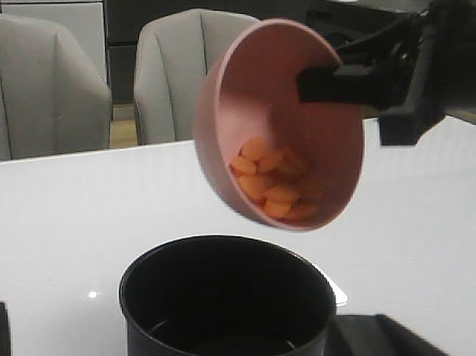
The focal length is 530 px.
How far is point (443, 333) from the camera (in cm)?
49.5
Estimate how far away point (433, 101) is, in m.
0.299
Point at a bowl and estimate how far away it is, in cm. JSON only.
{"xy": [248, 103], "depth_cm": 36.7}
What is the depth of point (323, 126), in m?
0.368
